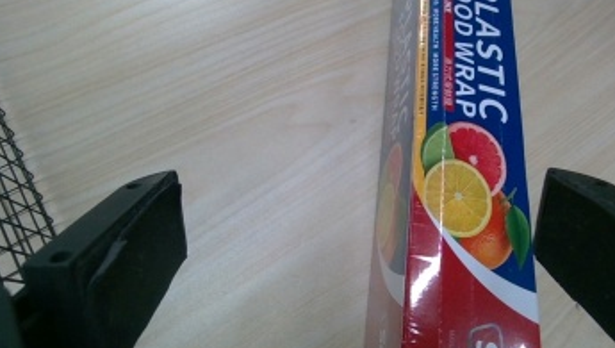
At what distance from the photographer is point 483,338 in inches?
5.27

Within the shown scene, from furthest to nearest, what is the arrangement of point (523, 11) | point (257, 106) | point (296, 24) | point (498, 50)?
point (523, 11) > point (296, 24) > point (257, 106) > point (498, 50)

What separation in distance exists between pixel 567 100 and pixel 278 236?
0.671 ft

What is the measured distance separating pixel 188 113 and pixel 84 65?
0.066 m

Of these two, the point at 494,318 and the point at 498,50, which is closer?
the point at 494,318

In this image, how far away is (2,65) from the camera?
0.213 meters

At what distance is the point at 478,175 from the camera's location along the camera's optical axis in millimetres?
155

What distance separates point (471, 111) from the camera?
6.50 inches

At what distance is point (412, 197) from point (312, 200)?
0.210ft

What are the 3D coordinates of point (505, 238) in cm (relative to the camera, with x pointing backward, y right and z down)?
(-14.8, 7.7, 2.5)

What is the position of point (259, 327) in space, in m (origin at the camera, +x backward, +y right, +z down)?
(-0.179, -0.022, 0.069)

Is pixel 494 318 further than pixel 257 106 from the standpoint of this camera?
No

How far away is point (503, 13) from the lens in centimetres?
19.2

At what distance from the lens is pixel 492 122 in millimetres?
165

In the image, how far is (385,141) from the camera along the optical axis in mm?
207

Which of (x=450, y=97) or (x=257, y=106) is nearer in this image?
(x=450, y=97)

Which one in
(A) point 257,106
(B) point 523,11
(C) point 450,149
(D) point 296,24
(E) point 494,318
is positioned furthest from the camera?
(B) point 523,11

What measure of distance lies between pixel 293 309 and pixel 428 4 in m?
0.162

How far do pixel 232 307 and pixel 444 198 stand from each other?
106mm

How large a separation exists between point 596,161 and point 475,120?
0.402 feet

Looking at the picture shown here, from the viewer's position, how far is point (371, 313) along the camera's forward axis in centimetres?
17.8

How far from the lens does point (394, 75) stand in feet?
0.697

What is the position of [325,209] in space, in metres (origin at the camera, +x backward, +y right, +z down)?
(-0.201, 0.009, 0.018)
